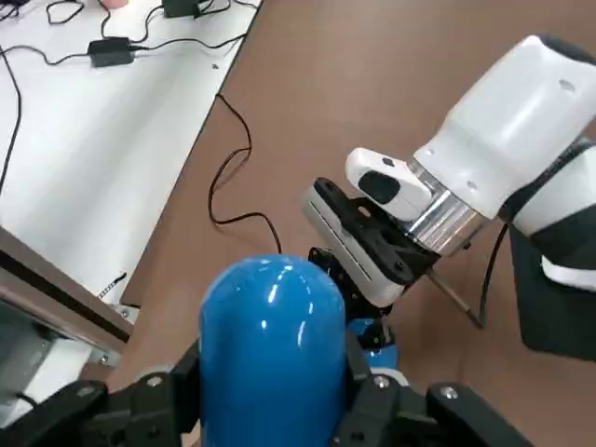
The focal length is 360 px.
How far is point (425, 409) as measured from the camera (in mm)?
101

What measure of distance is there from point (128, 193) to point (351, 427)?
0.593 m

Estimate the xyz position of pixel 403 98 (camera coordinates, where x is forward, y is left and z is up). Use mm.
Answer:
(685, -198, 248)

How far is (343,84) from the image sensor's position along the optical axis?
712 millimetres

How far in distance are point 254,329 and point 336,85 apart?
0.686m

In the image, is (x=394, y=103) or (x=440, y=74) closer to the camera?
(x=394, y=103)

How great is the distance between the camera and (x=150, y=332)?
45.8 cm

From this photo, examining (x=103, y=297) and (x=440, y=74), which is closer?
(x=103, y=297)

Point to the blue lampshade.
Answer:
(270, 350)

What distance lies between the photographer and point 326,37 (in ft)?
2.632

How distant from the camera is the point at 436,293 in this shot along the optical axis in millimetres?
477

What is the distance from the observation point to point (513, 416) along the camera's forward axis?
397mm

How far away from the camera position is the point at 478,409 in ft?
0.303

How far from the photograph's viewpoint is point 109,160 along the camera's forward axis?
62.9 cm

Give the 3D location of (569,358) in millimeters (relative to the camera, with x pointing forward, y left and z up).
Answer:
(428, -322, -156)

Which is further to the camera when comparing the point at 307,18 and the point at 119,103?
the point at 307,18

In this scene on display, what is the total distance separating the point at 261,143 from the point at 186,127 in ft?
0.496
